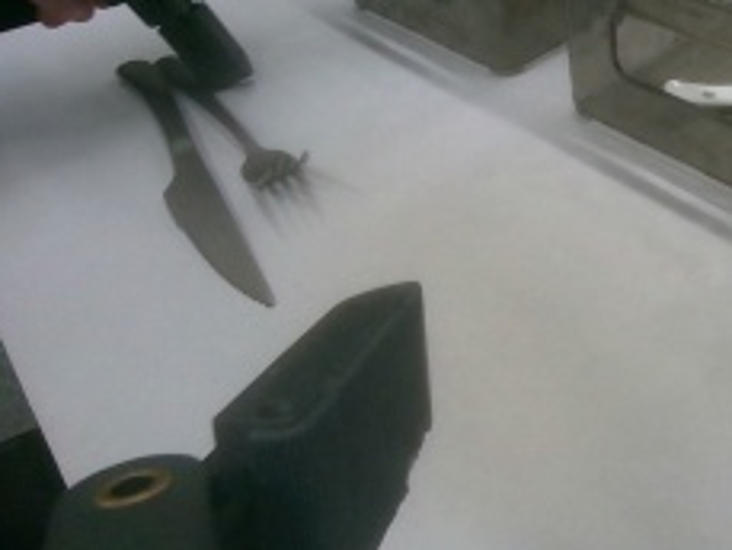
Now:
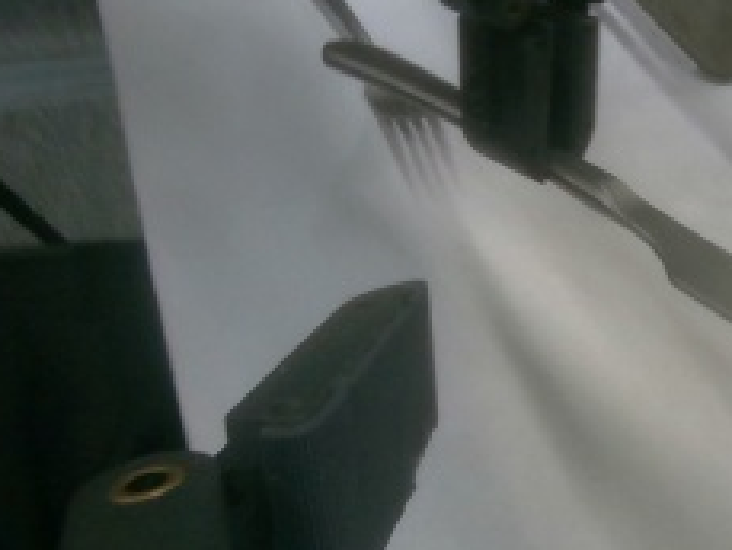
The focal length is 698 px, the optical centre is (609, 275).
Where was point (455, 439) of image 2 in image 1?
hidden
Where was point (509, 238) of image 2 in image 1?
[341, 261]
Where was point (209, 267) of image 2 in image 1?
[78, 375]
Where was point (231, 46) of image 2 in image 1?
[69, 200]
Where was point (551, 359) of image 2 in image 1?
hidden
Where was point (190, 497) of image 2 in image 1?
on the gripper
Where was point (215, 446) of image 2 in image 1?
hidden
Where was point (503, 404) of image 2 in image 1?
hidden
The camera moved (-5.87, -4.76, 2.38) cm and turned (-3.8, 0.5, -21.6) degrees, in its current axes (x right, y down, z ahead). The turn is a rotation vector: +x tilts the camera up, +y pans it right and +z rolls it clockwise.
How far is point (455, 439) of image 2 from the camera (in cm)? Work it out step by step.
Same point in image 1: hidden, so can't triangulate
Depth ~ 19.0 cm
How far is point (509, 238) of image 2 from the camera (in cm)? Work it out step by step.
Same point in image 1: (341, 261)
Lens distortion: small
Corrected for the turn = (341, 261) rotated by (3.8, -0.5, 21.6) degrees = (365, 115)
Parallax in x = 365 - 509 = -144 px
Pixels from centre = 365 - 609 = -244 px
Depth = (focal length * move right - pixels from centre * move ahead) / parallax = (698 * (-5.87) - (-244) * 2.38) / (-144) = (-4097.26 - (-580.72)) / (-144) = -3516.54 / (-144) = 24.4 cm
